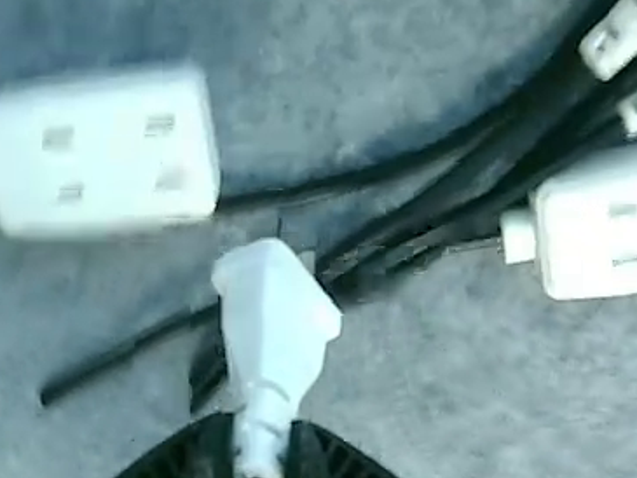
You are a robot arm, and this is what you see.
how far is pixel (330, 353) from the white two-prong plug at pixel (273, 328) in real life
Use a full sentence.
The straight-line distance between the white two-prong plug at pixel (273, 328) and pixel (330, 353) is 7.9cm.
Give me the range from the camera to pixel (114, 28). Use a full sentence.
Pixel (114, 28) has a depth from the camera of 18.5cm.
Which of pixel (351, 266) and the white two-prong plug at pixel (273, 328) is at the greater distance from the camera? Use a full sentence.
Between the white two-prong plug at pixel (273, 328) and pixel (351, 266), the one that lies farther from the camera is pixel (351, 266).
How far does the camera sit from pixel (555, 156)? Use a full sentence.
The scene depth at pixel (555, 156) is 18.3cm.
